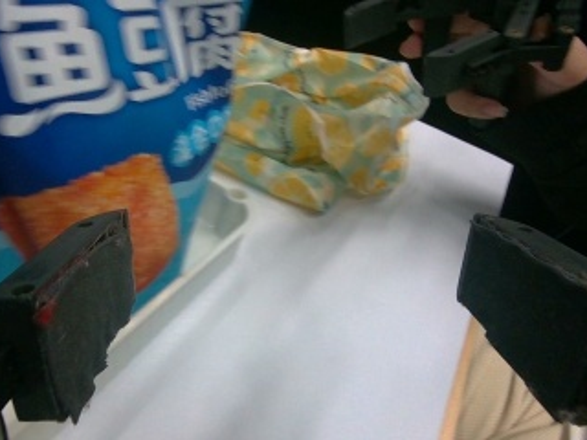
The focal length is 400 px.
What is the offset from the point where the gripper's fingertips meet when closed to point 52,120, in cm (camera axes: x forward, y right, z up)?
(0.6, -7.7, 3.8)

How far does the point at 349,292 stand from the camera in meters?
0.282

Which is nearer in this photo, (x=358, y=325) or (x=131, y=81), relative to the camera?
(x=131, y=81)

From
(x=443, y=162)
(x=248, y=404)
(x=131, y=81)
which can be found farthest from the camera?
(x=443, y=162)

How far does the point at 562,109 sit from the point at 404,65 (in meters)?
0.185

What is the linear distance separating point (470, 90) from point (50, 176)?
0.265 m

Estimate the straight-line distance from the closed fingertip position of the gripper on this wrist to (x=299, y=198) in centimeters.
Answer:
21.6

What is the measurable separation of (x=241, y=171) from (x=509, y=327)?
10.68 inches

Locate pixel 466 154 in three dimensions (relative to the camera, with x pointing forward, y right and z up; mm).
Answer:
(534, 223, 84)

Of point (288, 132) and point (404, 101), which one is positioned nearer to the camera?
point (288, 132)

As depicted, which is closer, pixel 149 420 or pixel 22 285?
pixel 22 285

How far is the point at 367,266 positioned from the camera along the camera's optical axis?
12.19 inches

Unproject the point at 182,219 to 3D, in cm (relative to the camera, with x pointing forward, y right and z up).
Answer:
(19.7, -5.6, 0.0)

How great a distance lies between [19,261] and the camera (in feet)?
0.426

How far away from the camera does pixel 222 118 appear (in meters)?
0.203

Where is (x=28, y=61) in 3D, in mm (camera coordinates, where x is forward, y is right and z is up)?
(109, -78, 47)

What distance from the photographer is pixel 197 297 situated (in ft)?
0.778

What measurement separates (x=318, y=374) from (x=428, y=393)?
0.223 feet

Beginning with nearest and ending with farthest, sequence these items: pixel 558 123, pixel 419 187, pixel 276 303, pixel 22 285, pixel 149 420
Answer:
pixel 22 285 < pixel 149 420 < pixel 276 303 < pixel 558 123 < pixel 419 187

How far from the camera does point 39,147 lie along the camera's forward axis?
11.8 cm

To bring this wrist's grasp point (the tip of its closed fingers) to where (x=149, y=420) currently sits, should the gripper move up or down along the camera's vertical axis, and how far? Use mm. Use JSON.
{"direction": "down", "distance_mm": 87}

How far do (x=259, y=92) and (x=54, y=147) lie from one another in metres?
0.224

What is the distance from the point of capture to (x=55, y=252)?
0.069 m

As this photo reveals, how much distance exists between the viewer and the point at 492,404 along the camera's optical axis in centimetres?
32.6

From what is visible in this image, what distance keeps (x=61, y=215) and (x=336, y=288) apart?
7.57 inches

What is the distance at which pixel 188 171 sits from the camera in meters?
0.183

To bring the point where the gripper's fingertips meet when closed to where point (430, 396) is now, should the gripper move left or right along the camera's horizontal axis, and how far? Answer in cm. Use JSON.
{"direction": "right", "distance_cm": 7.9}
